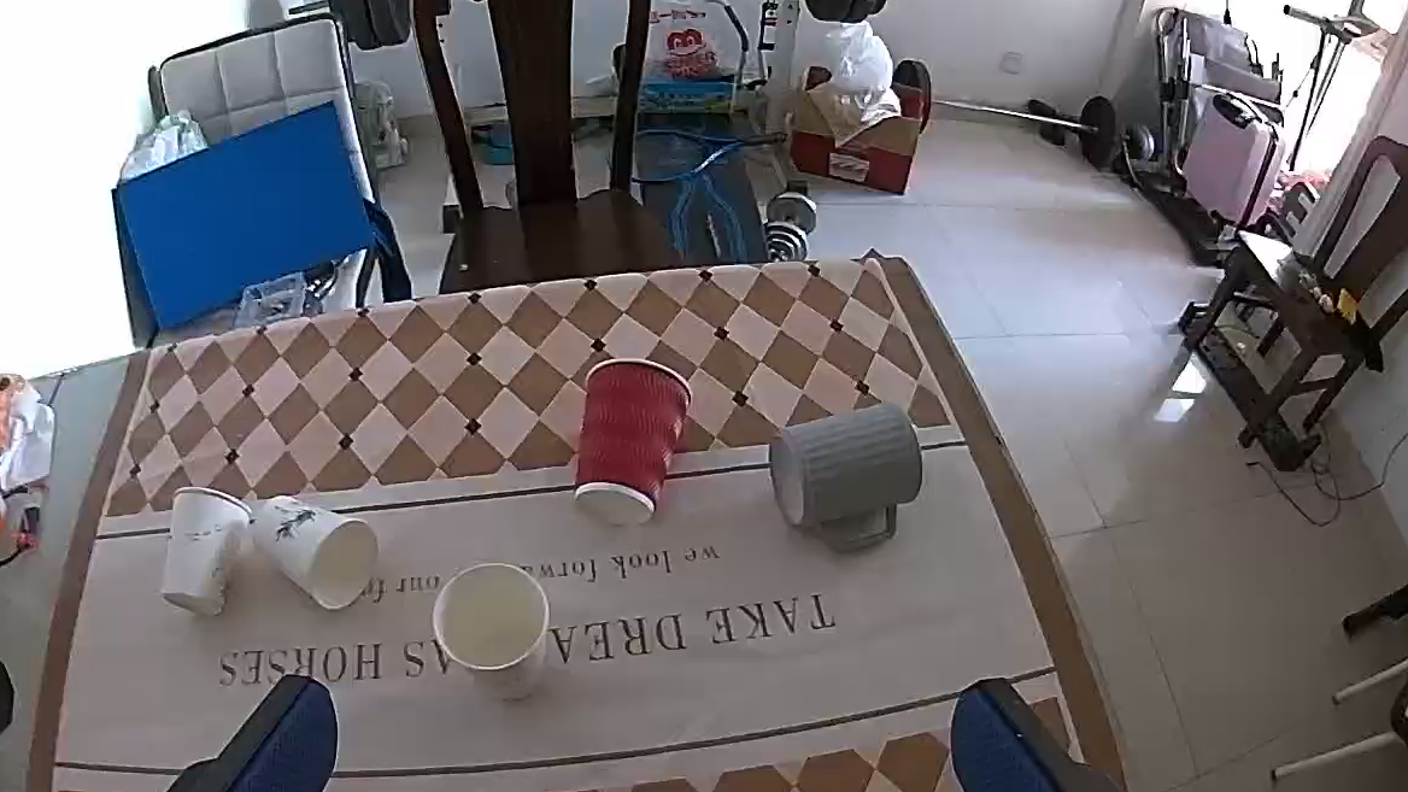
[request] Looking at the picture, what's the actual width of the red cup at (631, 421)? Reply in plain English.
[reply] Around 0.073 m across.
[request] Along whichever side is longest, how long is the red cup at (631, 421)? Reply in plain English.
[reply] Approximately 0.129 m.
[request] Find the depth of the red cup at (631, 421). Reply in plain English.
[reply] Roughly 0.566 m.
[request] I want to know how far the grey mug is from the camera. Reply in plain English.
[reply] Roughly 0.540 m from the viewpoint.
